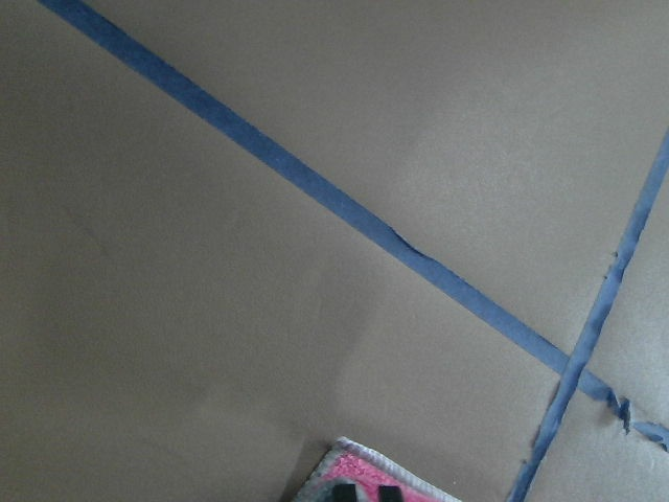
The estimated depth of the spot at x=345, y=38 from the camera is 0.21 m.
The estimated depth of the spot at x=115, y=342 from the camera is 0.17 m.
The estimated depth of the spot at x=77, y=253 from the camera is 0.17 m.
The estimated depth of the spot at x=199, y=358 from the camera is 0.18 m.
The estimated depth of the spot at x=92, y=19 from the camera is 0.18 m.
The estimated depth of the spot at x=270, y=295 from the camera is 0.19 m.
